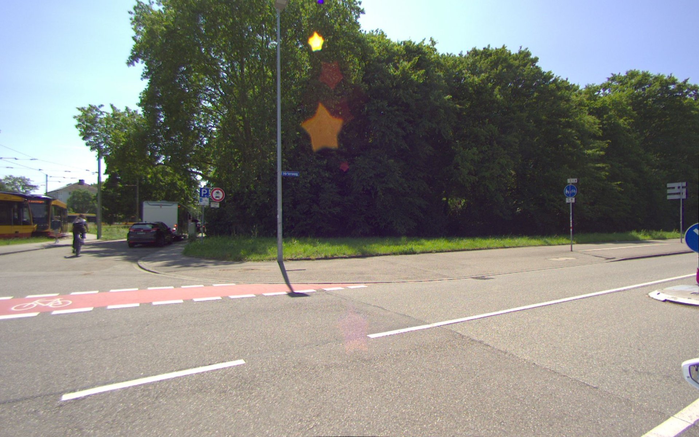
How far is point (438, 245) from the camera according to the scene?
15957 mm

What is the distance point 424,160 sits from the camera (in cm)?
3073

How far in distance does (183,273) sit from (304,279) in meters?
3.60

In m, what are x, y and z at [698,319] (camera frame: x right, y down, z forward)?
(5.33, 1.46, 5.51)

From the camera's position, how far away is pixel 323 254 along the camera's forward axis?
512 inches

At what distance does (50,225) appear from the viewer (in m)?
24.0

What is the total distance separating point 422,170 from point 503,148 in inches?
238

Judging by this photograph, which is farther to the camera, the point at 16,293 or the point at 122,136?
the point at 122,136

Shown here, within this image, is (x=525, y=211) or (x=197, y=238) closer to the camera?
(x=197, y=238)

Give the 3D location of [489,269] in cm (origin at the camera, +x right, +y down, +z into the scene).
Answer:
(434, 147, 1133)

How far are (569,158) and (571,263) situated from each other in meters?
24.4

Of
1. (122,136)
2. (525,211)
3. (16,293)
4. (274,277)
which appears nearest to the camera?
(16,293)

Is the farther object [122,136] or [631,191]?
[631,191]

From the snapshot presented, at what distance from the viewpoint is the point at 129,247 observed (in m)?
18.8

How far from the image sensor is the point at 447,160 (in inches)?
1110

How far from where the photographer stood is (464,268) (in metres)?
11.3

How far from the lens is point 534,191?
29.7 m

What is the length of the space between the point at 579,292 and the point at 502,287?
1.47 meters

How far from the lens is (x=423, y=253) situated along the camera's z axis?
47.2 ft

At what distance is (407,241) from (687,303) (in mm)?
10430

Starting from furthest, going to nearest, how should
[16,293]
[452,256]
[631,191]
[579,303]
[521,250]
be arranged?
[631,191], [521,250], [452,256], [16,293], [579,303]

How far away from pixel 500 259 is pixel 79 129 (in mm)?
30048

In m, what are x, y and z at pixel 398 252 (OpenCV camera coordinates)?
(1.87, 1.21, 14.50)
